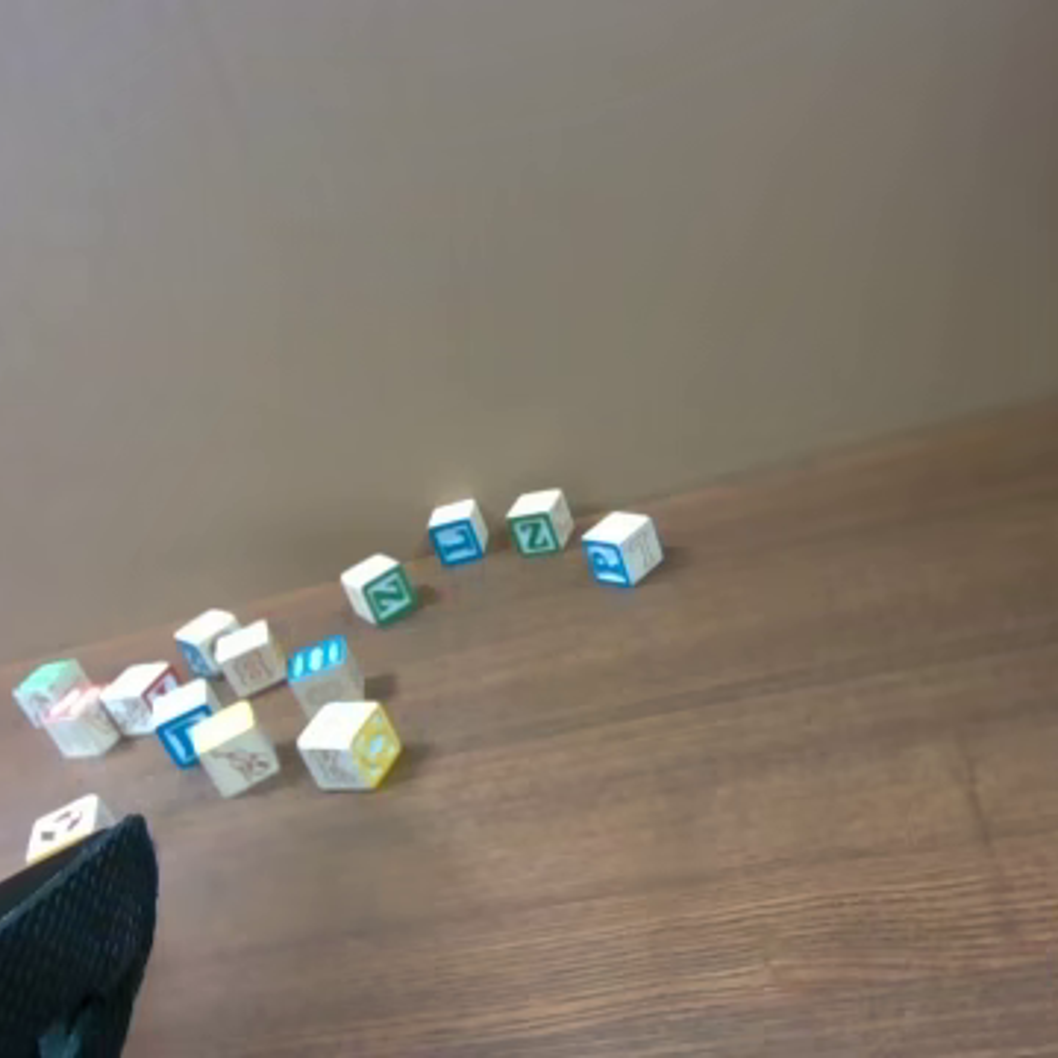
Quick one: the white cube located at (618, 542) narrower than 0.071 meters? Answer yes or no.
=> Yes.
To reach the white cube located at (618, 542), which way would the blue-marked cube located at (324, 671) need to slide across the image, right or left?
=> right
